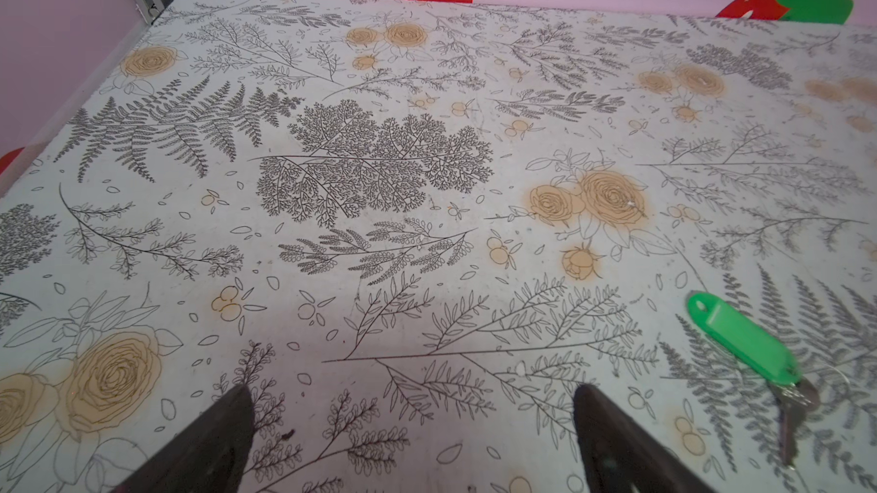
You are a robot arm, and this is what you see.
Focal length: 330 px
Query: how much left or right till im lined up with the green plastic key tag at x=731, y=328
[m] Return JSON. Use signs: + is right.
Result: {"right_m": 0.158}
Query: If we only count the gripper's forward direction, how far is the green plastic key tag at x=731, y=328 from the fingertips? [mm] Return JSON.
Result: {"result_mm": 58}
